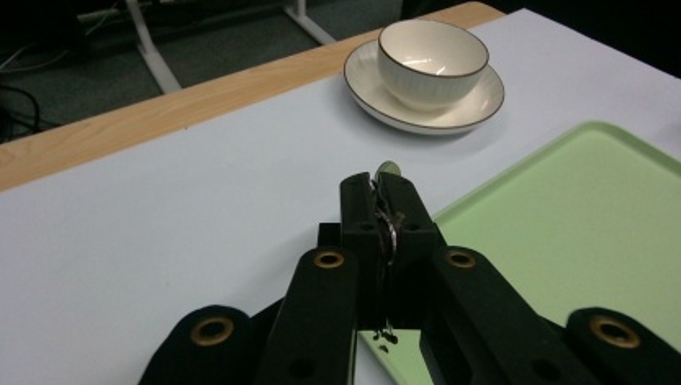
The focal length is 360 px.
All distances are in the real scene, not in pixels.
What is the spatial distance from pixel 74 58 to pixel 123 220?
170.4cm

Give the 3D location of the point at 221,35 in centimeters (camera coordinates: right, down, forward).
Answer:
(-58.6, -77.7, 174.8)

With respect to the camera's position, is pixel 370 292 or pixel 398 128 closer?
pixel 370 292

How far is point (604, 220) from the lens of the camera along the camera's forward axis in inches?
12.70

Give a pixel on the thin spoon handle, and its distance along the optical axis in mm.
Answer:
(392,228), 87 mm

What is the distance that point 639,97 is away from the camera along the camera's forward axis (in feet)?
1.51

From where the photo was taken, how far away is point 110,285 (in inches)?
10.12

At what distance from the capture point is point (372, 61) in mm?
441

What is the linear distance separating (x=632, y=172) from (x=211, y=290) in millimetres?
422

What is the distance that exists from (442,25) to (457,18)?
0.26 meters

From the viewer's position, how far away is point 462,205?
0.31 meters

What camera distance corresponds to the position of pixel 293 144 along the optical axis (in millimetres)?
362

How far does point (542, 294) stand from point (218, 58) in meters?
1.67

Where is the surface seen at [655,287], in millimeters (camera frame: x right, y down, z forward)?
(252, 76, 282)

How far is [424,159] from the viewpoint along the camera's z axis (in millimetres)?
360

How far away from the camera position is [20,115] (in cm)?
129.3

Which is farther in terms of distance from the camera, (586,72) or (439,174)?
(586,72)

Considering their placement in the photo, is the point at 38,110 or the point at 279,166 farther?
the point at 38,110
